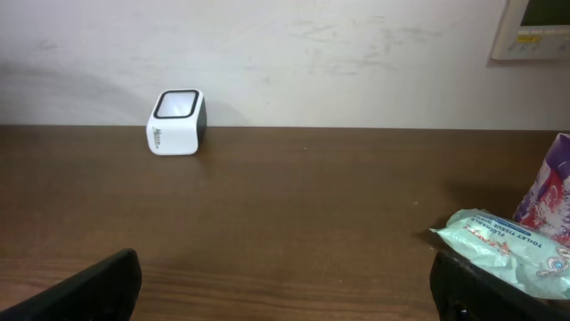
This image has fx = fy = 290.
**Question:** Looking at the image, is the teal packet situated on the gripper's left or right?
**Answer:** right

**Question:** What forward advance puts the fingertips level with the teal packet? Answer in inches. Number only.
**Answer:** 5.8

